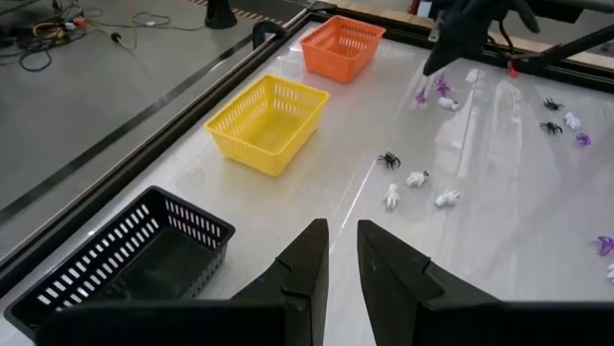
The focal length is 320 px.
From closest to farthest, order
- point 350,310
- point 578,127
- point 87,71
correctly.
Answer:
1. point 350,310
2. point 578,127
3. point 87,71

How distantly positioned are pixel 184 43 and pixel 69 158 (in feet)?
4.257

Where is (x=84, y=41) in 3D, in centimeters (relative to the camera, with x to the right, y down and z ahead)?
(-172.0, -101.6, 252.9)

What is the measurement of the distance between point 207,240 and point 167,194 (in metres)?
0.064

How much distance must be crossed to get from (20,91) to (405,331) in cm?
277.3

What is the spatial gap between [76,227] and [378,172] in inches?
14.79

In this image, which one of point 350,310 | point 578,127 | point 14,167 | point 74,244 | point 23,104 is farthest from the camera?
point 23,104

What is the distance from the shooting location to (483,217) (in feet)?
1.307

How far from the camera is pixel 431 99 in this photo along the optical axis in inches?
22.49

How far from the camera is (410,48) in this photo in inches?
27.57

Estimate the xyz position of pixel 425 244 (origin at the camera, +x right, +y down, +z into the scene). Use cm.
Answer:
(13.8, 8.4, 37.1)

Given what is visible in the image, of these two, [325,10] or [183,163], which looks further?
[325,10]

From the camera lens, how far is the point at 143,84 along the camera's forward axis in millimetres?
2176

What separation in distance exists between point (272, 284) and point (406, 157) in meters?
0.435

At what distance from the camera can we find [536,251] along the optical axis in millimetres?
367

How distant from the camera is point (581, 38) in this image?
23.37 inches

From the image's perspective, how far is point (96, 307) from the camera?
35 millimetres

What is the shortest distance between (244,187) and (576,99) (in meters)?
0.631

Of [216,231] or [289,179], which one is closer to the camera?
[216,231]

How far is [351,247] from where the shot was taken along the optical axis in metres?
0.367

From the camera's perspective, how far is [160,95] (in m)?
2.095

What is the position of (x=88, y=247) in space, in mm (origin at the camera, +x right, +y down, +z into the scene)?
(-202, 69, 300)

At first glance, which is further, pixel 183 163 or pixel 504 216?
pixel 183 163
